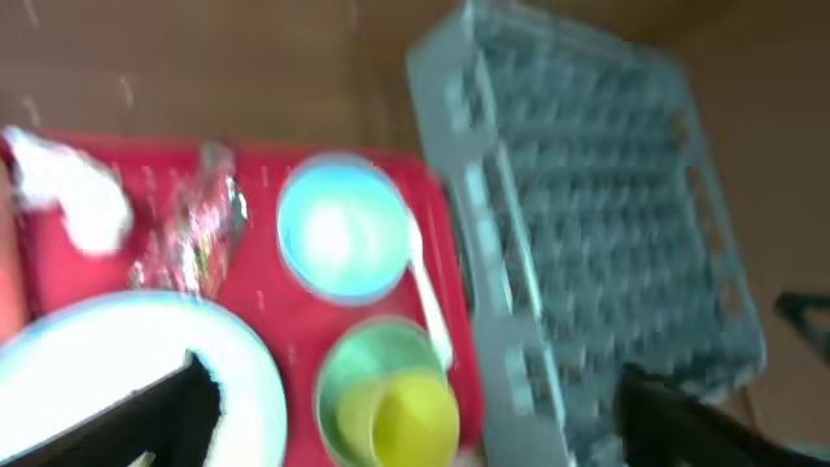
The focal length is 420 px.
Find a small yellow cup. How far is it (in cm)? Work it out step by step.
Pixel: (398, 427)
Opposite edges: (337, 418), (458, 418)
Apparent size = 458 - 337 = 121 px
Real size: about 9.3 cm
Distance = focal length * real size / apparent size = 420 * 9.3 / 121 = 32.3 cm
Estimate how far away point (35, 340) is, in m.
0.250
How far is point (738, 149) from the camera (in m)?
0.775
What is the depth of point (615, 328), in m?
0.569
